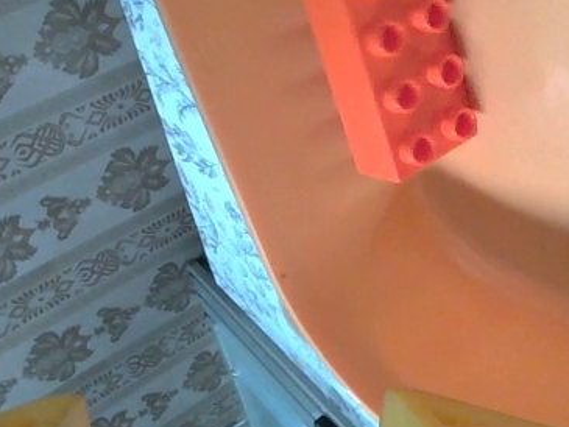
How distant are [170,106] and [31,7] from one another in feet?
0.450

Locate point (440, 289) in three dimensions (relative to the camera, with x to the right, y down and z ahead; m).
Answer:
(0.052, 0.025, 0.213)

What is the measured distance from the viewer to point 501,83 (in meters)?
0.168

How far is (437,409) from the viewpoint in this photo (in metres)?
0.085

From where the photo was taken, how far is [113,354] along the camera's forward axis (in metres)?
0.627

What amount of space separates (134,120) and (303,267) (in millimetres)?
365

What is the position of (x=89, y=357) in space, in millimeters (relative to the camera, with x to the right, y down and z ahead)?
(-200, 147, 612)

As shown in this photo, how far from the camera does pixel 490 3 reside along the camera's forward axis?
0.157 meters

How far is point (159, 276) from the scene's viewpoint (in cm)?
62.0

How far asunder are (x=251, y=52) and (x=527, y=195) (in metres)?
0.090

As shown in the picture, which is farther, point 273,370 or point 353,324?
point 273,370

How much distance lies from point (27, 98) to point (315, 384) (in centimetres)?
31.6

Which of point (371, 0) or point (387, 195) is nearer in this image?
point (371, 0)

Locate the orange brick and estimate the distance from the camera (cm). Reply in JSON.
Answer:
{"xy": [393, 49], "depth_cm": 16.1}

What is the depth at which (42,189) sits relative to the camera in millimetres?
504

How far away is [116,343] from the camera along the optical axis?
0.624 meters

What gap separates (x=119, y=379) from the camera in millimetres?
648

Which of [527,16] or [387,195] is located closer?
[527,16]
